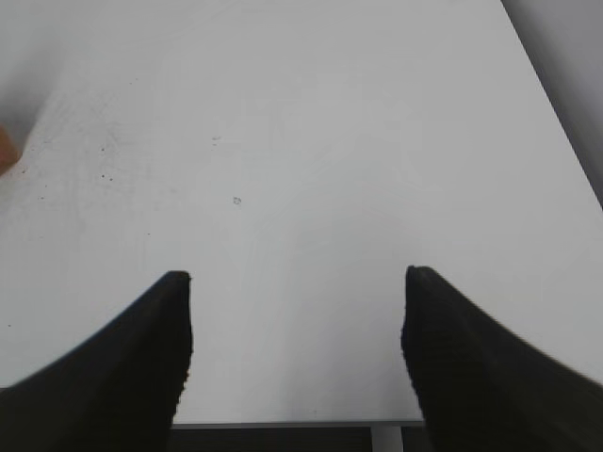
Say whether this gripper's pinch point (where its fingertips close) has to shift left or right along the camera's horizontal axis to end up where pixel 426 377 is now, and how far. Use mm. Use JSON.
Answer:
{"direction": "right", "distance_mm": 29}

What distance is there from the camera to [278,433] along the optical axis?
317 millimetres

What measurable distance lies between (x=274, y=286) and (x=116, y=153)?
21.5 centimetres

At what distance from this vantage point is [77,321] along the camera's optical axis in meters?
0.349

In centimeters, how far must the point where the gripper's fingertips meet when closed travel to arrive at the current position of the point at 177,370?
3.3

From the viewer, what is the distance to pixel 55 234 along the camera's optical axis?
396 millimetres

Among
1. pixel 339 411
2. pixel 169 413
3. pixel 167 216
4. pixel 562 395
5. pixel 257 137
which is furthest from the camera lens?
pixel 257 137

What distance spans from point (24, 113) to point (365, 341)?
0.420m

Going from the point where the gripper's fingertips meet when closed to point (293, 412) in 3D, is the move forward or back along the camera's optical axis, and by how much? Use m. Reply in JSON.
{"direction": "forward", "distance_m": 0.188}

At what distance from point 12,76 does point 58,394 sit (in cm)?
57.1

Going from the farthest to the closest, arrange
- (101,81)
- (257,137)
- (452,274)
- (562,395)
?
(101,81), (257,137), (452,274), (562,395)

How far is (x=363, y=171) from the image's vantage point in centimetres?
43.1

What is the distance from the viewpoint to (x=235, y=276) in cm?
36.9

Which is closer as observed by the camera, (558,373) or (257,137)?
(558,373)

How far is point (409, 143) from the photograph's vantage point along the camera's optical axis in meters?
0.451

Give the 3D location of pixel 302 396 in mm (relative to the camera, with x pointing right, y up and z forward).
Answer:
(-1, -127, 314)

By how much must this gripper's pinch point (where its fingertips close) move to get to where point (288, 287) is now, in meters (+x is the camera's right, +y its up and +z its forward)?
(-0.011, -0.036, 0.241)

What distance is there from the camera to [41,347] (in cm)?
33.8

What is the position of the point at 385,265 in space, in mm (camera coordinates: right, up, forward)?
(66, -45, 372)

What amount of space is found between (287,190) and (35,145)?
0.846 feet

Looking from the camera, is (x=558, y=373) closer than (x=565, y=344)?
Yes

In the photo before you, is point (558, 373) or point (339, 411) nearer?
point (558, 373)

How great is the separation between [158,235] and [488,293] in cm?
27.0

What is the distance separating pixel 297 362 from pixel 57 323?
182 mm

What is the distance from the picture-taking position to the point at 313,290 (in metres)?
0.360

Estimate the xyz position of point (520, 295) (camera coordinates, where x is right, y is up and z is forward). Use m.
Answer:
(0.165, -0.066, 0.354)

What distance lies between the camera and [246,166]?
0.438m
